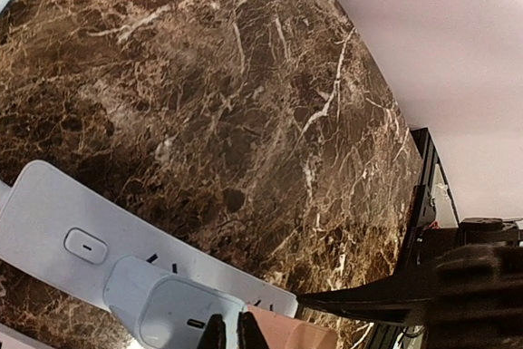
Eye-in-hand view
What's the straight-line gap from fingertip to the white adapter at (165, 309)? Roughly is fine. Spell it out.
=> twenty-three millimetres
